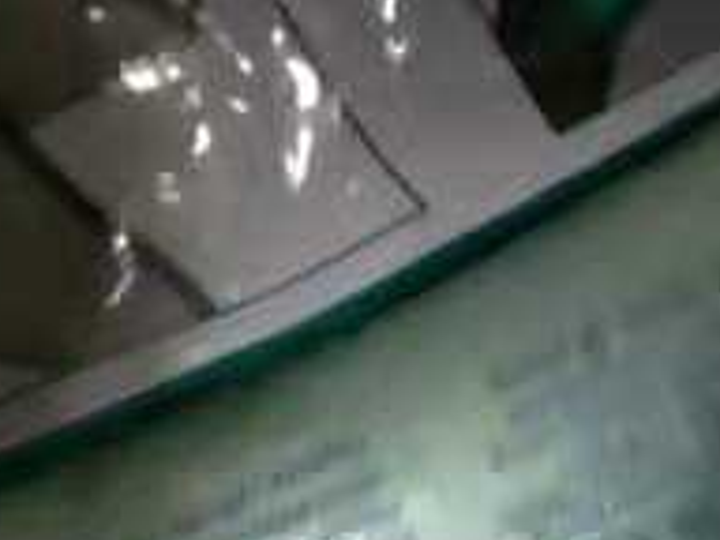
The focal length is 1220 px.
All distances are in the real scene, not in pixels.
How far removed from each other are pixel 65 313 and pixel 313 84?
0.022 m

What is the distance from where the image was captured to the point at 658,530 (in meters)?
0.085

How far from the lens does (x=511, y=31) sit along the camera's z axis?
0.232 ft

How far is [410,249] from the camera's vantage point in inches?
3.04

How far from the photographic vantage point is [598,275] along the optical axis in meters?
0.079

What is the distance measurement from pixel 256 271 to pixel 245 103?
0.44 inches

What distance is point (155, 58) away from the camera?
0.229 feet

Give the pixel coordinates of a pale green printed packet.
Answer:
[665, 534]

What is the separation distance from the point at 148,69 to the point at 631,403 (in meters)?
0.038

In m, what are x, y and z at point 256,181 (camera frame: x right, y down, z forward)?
(-0.006, -0.005, 0.073)

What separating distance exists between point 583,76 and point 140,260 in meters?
0.029

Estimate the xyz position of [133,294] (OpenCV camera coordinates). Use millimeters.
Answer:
(-14, 2, 77)

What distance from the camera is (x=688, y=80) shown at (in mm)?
73

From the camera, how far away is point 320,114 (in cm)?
7.1

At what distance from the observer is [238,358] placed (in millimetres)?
81
